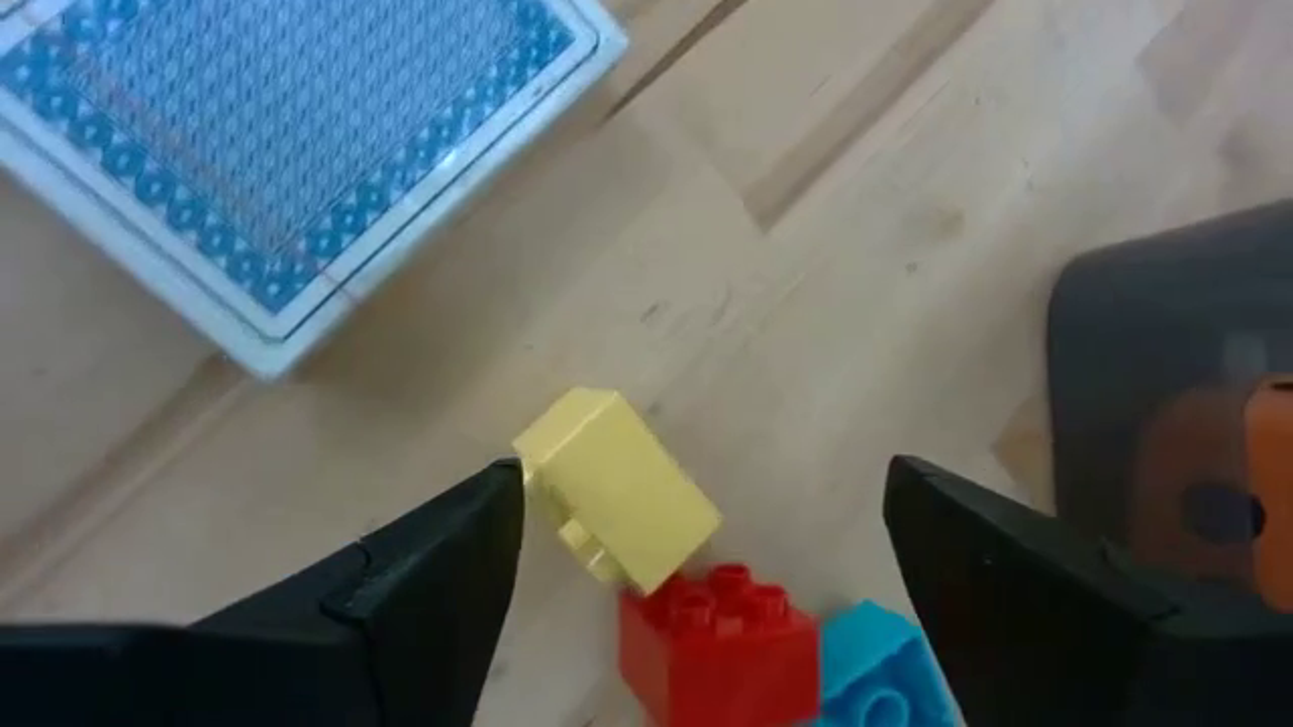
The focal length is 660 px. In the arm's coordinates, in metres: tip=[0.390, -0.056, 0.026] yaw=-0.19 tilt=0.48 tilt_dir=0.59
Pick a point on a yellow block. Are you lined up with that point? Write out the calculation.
Yellow block: pixel (635, 515)
Where the gripper would land: (692, 476)
Error right in the picture ≈ -0.011 m
Error up in the picture ≈ -0.007 m
Picture right, in the arm's axes = (cos(yaw), sin(yaw)) = (cos(-0.19), sin(-0.19)) = (0.982, -0.189)
Picture up, in the arm's axes = (-sin(yaw), cos(yaw)) = (0.189, 0.982)
Move = error right × picture right + error up × picture up = -0.011 × (0.982, -0.189) + (-0.007) × (0.189, 0.982) = (-0.012, -0.005) m
Target = tip + move = (0.390, -0.056) + (-0.012, -0.005) = (0.378, -0.061) m
Length of the move = √((-0.012)² + (-0.005)²) = 0.013 m
Lined up (within 0.02 m)? 0.013 < 0.02, so yes
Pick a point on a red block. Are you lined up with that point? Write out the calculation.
Red block: pixel (720, 665)
Where the gripper would land: (692, 476)
Error right in the picture ≈ 0.006 m
Error up in the picture ≈ -0.037 m
Picture right, in the arm's axes = (cos(yaw), sin(yaw)) = (cos(-0.19), sin(-0.19)) = (0.982, -0.189)
Picture up, in the arm's axes = (-sin(yaw), cos(yaw)) = (0.189, 0.982)
Move = error right × picture right + error up × picture up = 0.006 × (0.982, -0.189) + (-0.037) × (0.189, 0.982) = (-0.001, -0.037) m
Target = tip + move = (0.390, -0.056) + (-0.001, -0.037) = (0.389, -0.093) m
Length of the move = √((-0.001)² + (-0.037)²) = 0.037 m
Lined up (within 0.02 m)? 0.037 ≥ 0.02, so no
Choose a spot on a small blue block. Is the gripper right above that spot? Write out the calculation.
Small blue block: pixel (881, 677)
Where the gripper would land: (692, 476)
Error right in the picture ≈ 0.053 m
Error up in the picture ≈ -0.052 m
Picture right, in the arm's axes = (cos(yaw), sin(yaw)) = (cos(-0.19), sin(-0.19)) = (0.982, -0.189)
Picture up, in the arm's axes = (-sin(yaw), cos(yaw)) = (0.189, 0.982)
Move = error right × picture right + error up × picture up = 0.053 × (0.982, -0.189) + (-0.052) × (0.189, 0.982) = (0.042, -0.061) m
Target = tip + move = (0.390, -0.056) + (0.042, -0.061) = (0.432, -0.117) m
Length of the move = √(0.042² + (-0.061)²) = 0.074 m
Lined up (within 0.02 m)? 0.074 ≥ 0.02, so no
